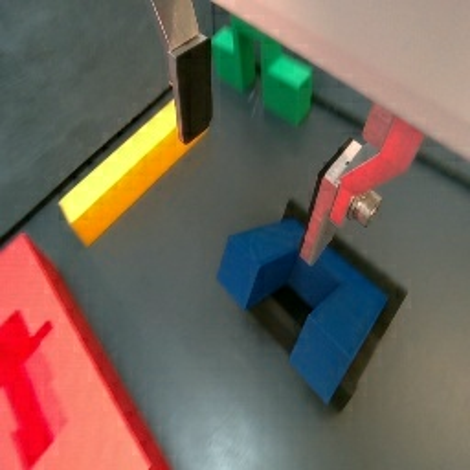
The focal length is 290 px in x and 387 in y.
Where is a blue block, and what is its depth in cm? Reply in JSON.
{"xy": [256, 263], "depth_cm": 19.7}
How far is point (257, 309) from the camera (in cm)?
25.4
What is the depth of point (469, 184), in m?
0.306
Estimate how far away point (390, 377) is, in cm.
23.9
